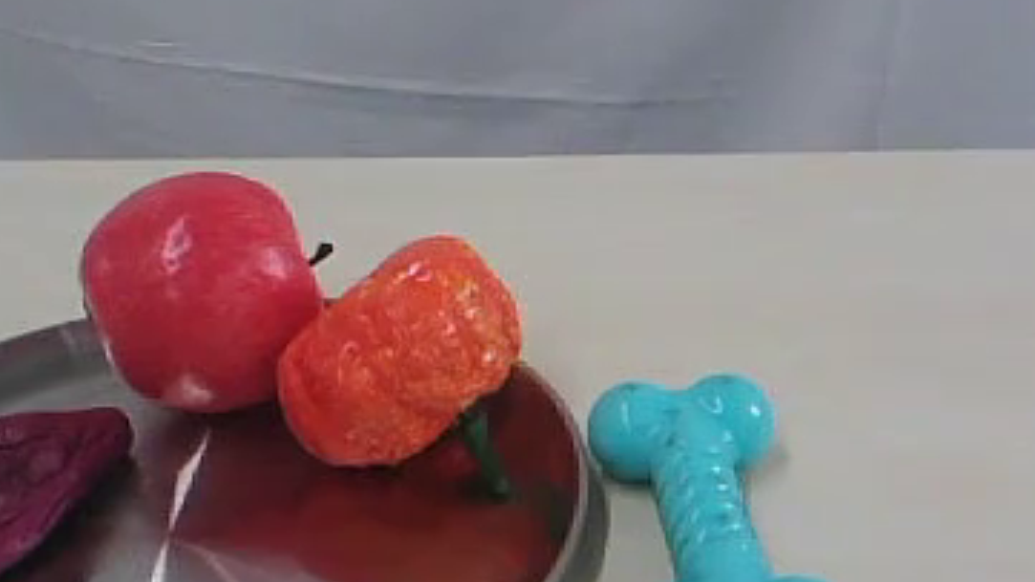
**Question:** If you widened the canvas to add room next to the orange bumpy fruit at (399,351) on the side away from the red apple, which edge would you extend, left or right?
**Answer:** right

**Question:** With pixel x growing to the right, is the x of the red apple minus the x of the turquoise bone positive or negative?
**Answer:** negative

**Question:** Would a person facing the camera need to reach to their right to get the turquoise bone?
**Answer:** no

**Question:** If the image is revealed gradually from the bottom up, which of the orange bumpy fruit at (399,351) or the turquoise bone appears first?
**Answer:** the turquoise bone

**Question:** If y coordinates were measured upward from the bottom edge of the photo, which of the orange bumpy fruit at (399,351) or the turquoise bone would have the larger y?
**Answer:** the orange bumpy fruit

